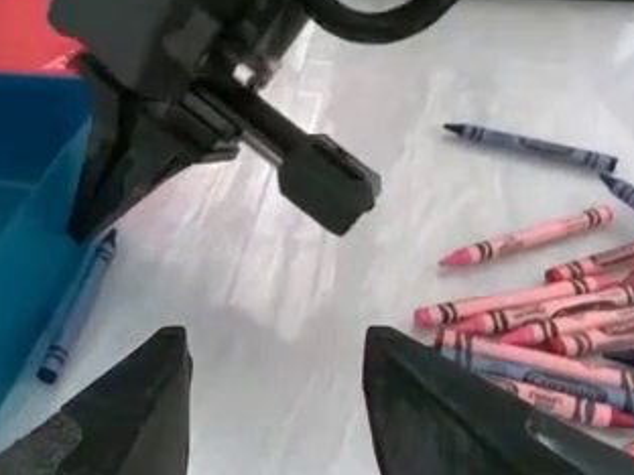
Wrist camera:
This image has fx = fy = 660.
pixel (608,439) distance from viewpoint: 25.5 cm
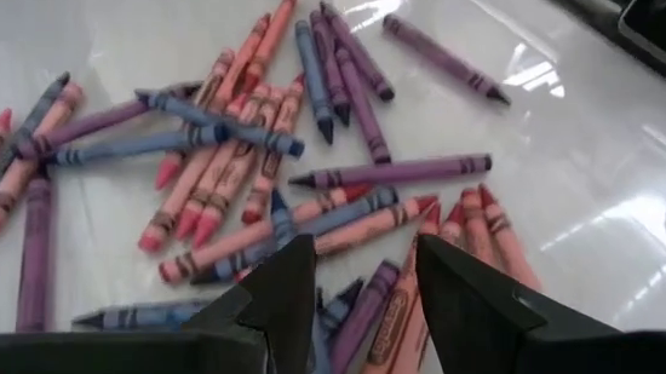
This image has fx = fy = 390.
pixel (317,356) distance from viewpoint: 13.8 cm
